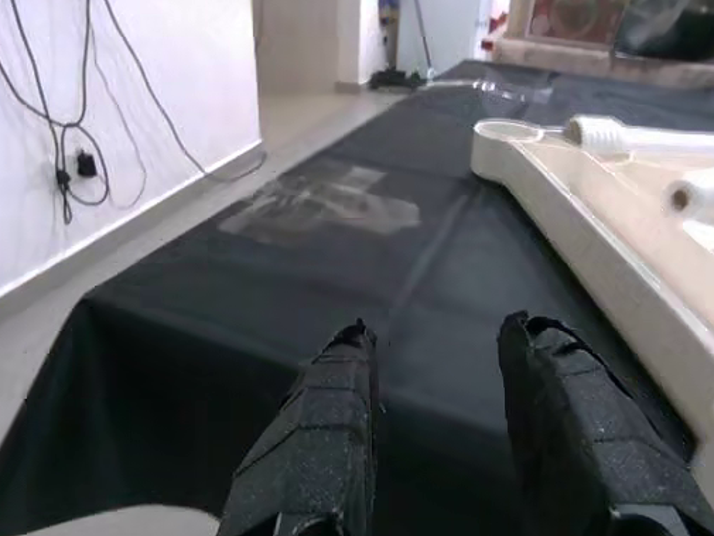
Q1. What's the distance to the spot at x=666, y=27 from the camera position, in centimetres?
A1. 108.1

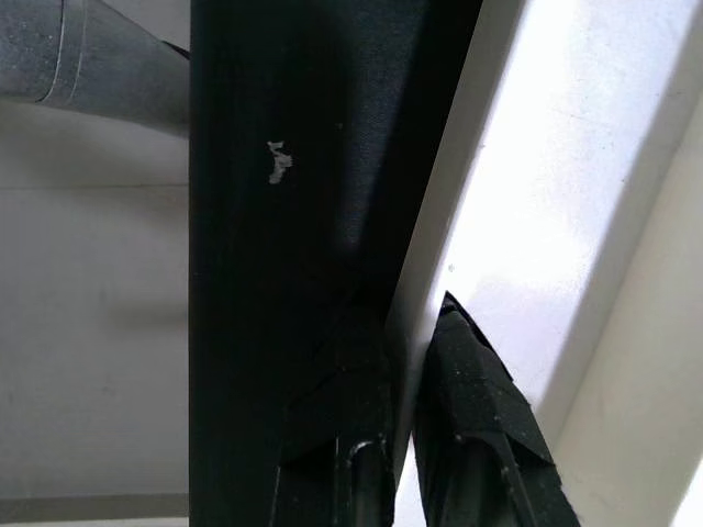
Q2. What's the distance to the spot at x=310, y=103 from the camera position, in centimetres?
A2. 9.6

